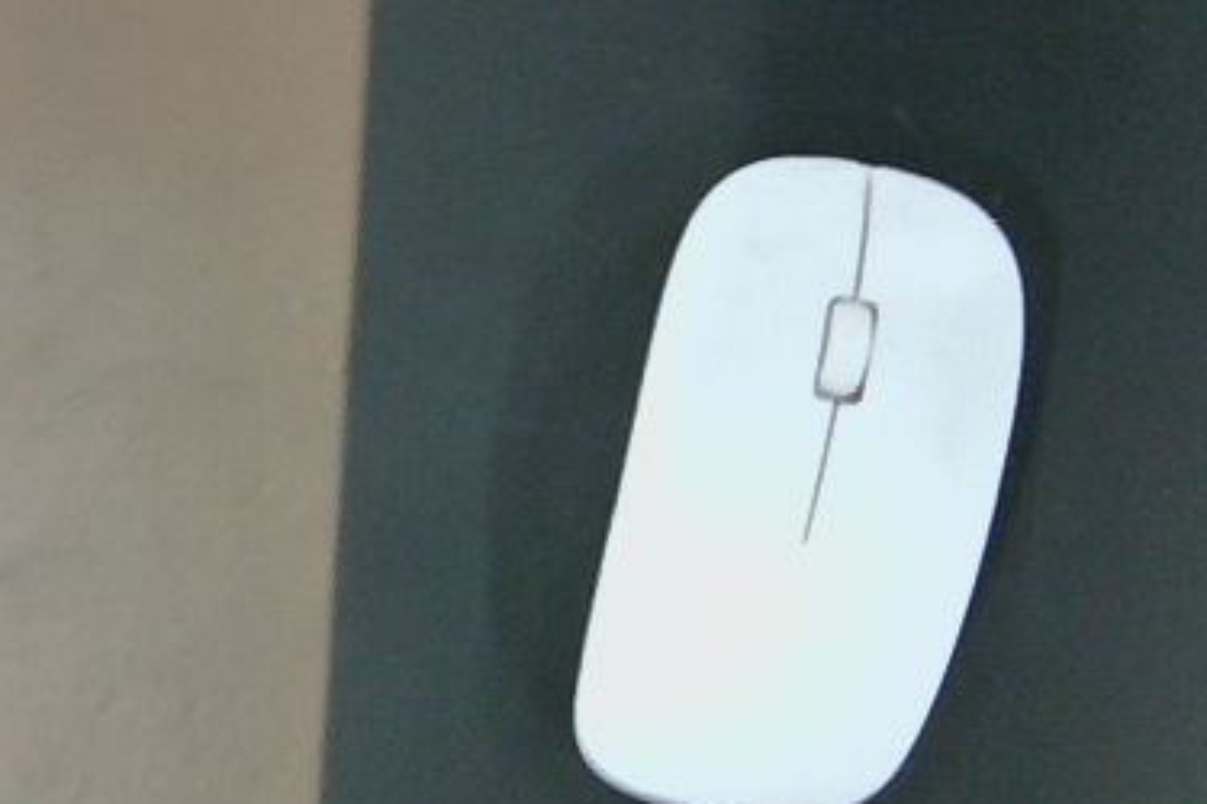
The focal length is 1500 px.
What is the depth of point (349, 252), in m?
0.256
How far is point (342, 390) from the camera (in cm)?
26.2
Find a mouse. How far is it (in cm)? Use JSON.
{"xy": [835, 361], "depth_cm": 23.9}
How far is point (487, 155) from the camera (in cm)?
25.2
